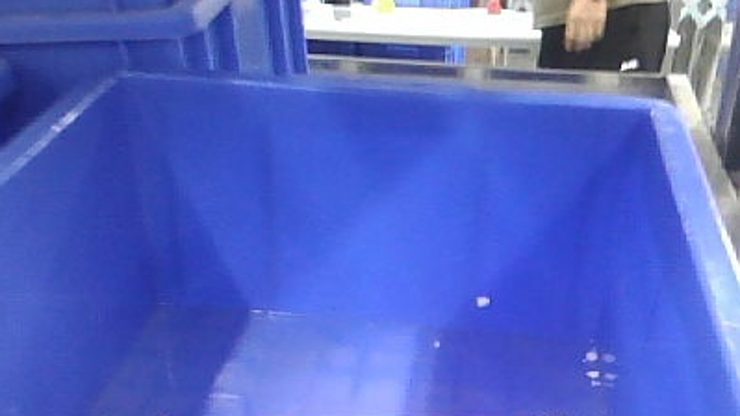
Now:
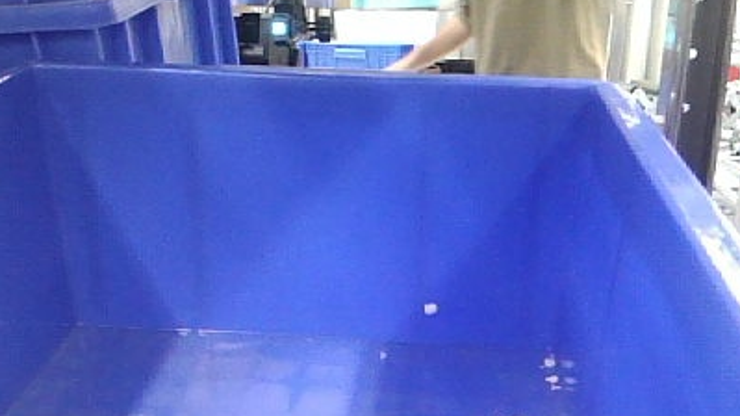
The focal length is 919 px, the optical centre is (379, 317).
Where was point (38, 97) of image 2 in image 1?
[127, 104]
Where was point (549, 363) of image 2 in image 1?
[592, 356]
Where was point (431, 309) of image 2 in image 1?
[483, 302]
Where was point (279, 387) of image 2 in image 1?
[342, 375]
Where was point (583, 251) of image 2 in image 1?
[627, 266]
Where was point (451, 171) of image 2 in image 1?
[507, 181]
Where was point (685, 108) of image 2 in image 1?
out of view
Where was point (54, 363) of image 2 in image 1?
[142, 343]
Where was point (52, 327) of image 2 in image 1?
[140, 310]
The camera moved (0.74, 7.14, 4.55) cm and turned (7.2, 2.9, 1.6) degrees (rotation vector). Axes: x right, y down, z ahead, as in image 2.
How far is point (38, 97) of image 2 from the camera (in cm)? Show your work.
Match in image 1: (127, 104)
Lens distortion: small
Without the rotation = (127, 104) rotated by (-7.2, -2.9, -1.6) degrees = (78, 228)
Disparity in y = 228 - 97 = 131 px
Pixels from centre = 228 - 317 = -89 px
Depth = (focal length × move down - pixels from centre × move ahead) / disparity = (919 × 7.14 - (-89) × 4.55) / 131 = (6561.66 - (-404.95)) / 131 = 6966.61 / 131 = 53.2 cm
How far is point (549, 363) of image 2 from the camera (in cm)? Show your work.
Match in image 1: (592, 356)
Lens distortion: small
Without the rotation = (592, 356) rotated by (-7.2, -2.9, -1.6) degrees = (548, 467)
Disparity in y = 467 - 363 = 104 px
Pixels from centre = 467 - 317 = 150 px
Depth = (focal length × move down - pixels from centre × move ahead) / disparity = (919 × 7.14 - 150 × 4.55) / 104 = (6561.66 - 682.5) / 104 = 5879.16 / 104 = 56.5 cm
